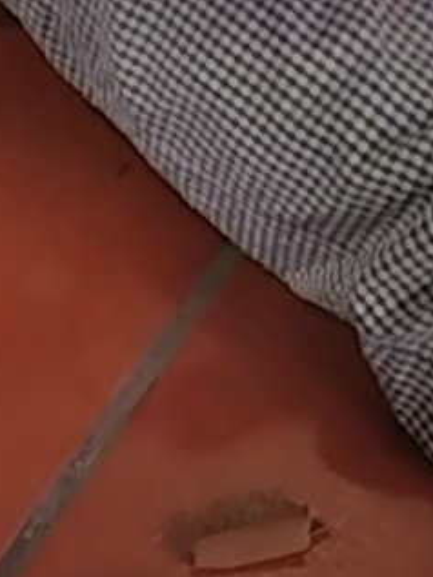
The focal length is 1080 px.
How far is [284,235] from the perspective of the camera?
646 millimetres

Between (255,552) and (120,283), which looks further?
(120,283)

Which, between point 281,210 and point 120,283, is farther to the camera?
point 120,283

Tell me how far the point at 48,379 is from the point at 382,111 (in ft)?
0.834

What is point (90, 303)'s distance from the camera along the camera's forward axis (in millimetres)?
698

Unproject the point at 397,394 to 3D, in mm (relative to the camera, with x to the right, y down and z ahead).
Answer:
(102, 60, 613)

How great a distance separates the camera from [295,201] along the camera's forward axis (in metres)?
0.617

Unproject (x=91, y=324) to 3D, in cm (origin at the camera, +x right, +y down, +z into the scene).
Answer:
(-8.0, 2.3, 69.1)

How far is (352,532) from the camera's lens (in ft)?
2.014

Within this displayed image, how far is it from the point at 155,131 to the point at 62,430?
0.186 m

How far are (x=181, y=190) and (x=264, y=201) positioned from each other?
0.234 feet

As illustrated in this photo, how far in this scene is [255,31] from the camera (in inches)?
23.35

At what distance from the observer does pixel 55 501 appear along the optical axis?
2.069ft

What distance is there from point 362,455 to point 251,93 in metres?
0.221

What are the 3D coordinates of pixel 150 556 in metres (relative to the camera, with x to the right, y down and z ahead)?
(-0.038, 0.155, 0.611)

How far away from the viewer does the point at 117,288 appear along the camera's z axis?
0.707 meters

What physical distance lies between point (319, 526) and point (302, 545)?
0.060ft

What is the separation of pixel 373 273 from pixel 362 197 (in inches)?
1.61

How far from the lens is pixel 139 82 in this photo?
0.642 metres

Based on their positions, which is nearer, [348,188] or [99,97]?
[348,188]

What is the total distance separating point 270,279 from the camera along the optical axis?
0.705 metres
